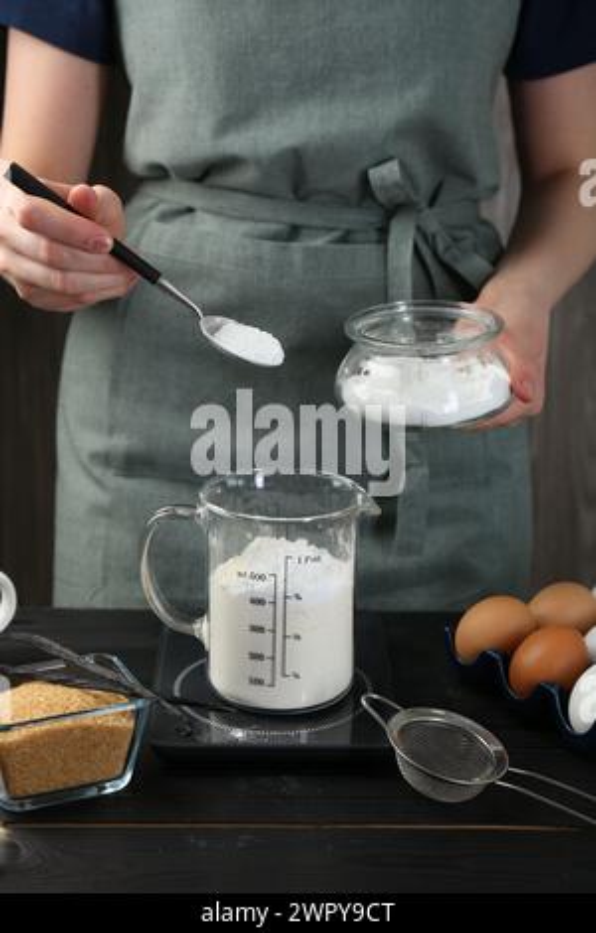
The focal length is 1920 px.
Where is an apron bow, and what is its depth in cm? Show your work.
Position in the image: (426, 231)
Endpoints: (382, 163), (475, 290)
Apparent span = sqrt((475 - 382)^2 + (290 - 163)^2) = 157 px
Actual span ≈ 12.4 cm
Depth = focal length * actual span / apparent span = 1920 * 12.4 / 157 = 151.6 cm
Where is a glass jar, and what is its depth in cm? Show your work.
Position in the image: (424, 364)
Endpoints: (342, 364), (505, 366)
Apparent span = sqrt((505 - 342)^2 + (366 - 364)^2) = 163 px
Actual span ≈ 11.0 cm
Depth = focal length * actual span / apparent span = 1920 * 11.0 / 163 = 129.6 cm
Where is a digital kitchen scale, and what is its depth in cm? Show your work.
Position in the image: (269, 727)
Endpoints: (153, 717), (392, 693)
Apparent span = sqrt((392 - 153)^2 + (717 - 693)^2) = 240 px
Actual span ≈ 14.5 cm
Depth = focal length * actual span / apparent span = 1920 * 14.5 / 240 = 116.0 cm
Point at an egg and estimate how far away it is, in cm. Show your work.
Position in the image: (549, 660)
Endpoints: (509, 679), (585, 642)
Apparent span = sqrt((585 - 509)^2 + (679 - 642)^2) = 85 px
Actual span ≈ 5.3 cm
Depth = focal length * actual span / apparent span = 1920 * 5.3 / 85 = 119.7 cm
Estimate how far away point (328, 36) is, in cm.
145.6
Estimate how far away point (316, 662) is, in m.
1.18
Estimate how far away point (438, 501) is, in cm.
155.1
